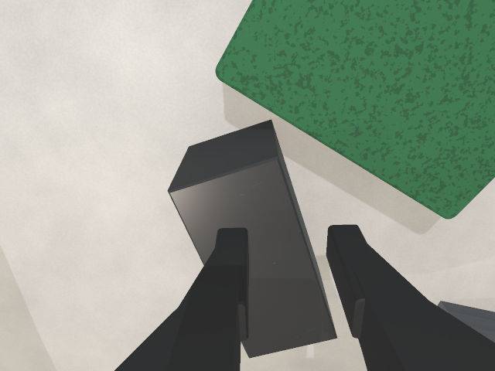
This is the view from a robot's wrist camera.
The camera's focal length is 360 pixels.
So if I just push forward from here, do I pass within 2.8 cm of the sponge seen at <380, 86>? No.
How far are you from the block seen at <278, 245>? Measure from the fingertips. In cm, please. 1.0 cm, roughly.
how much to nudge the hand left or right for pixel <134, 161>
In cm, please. About 6.6 cm left.
